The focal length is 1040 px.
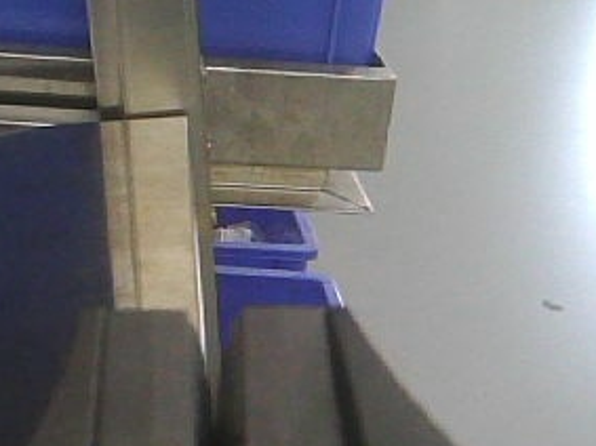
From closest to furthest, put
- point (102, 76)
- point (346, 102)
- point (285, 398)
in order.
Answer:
point (285, 398), point (102, 76), point (346, 102)

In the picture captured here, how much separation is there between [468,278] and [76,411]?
170.6 cm

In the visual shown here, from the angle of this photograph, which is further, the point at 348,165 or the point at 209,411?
the point at 348,165

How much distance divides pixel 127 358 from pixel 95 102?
1.808ft

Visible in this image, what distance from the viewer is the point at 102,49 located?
59.6 centimetres

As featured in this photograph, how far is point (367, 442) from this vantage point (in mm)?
92

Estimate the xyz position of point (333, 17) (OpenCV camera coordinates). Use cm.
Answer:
(2.4, -13.2, 67.2)

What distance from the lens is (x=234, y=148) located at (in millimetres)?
679

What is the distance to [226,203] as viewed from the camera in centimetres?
71.0

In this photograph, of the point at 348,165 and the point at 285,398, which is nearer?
the point at 285,398

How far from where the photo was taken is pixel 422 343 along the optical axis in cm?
162.2

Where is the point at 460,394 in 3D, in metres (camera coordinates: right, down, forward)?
(0.220, 0.232, 1.515)

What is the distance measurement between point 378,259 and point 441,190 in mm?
274

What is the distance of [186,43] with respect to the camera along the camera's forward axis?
1.945 ft

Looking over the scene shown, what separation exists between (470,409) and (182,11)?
101.8cm

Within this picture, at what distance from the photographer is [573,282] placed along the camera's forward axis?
175.1 cm

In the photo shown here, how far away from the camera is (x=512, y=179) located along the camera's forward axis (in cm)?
207.0

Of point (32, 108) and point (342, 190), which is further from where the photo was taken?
point (342, 190)

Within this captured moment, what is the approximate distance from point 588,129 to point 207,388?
223.6 centimetres

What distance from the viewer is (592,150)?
2.161m

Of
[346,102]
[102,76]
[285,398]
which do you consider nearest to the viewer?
[285,398]

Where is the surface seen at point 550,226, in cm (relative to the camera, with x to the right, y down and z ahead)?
(44.2, 0.2, 191.4)

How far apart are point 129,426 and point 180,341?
0.013 m
